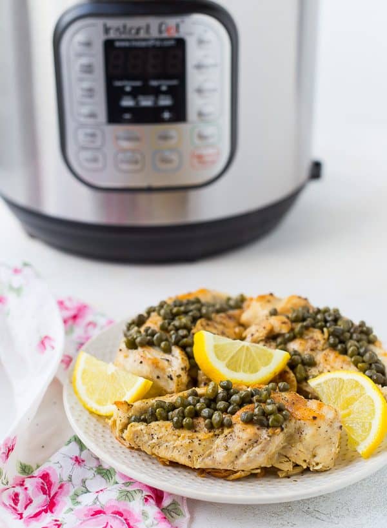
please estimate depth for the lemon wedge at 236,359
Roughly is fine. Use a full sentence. The lemon wedge at 236,359 is at a depth of 85 cm.
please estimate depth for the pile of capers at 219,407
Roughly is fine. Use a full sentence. The pile of capers at 219,407 is at a depth of 81 cm.
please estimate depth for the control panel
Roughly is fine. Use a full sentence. The control panel is at a depth of 105 cm.
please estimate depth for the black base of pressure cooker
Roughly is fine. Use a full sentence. The black base of pressure cooker is at a depth of 111 cm.
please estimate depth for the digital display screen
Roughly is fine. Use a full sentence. The digital display screen is at a depth of 105 cm.
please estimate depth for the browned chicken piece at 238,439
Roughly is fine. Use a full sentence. The browned chicken piece at 238,439 is at a depth of 79 cm.
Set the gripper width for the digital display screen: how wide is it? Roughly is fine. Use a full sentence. Measured across, the digital display screen comes to 7 cm.
